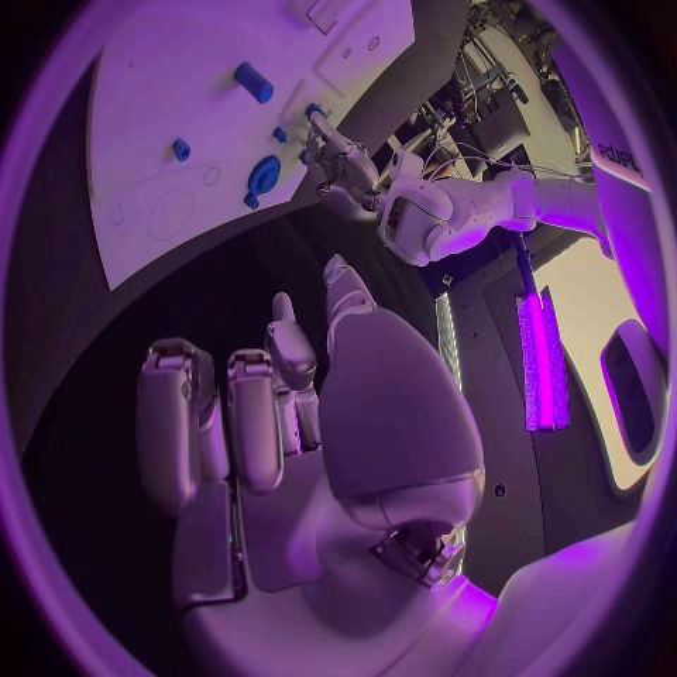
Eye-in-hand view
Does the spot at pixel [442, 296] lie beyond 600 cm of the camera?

No

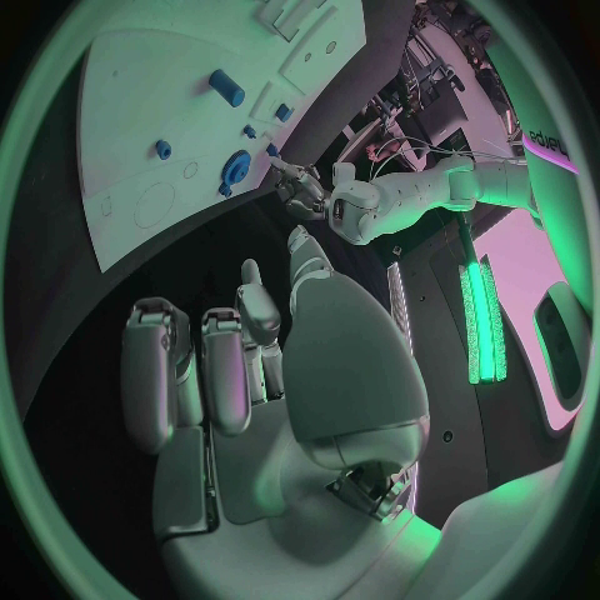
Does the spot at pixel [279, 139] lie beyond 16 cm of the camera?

Yes

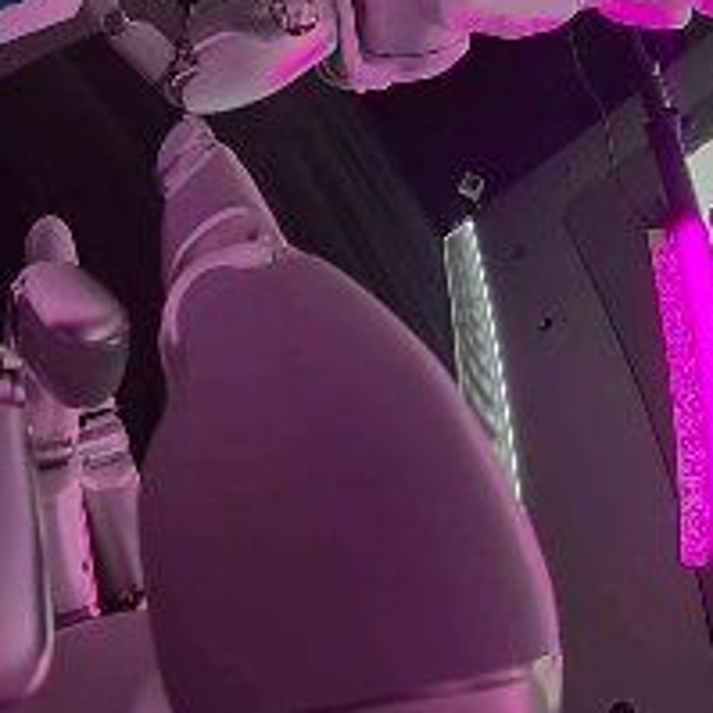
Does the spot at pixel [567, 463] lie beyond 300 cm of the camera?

No

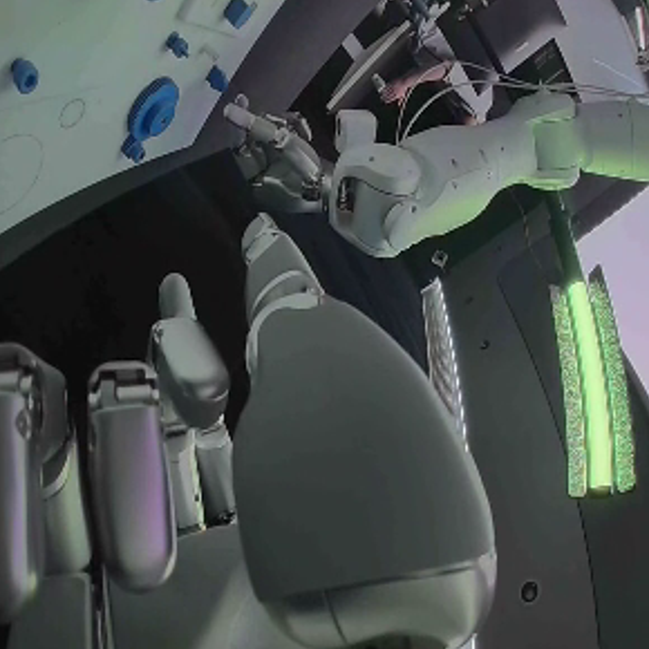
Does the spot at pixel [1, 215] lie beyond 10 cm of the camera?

Yes

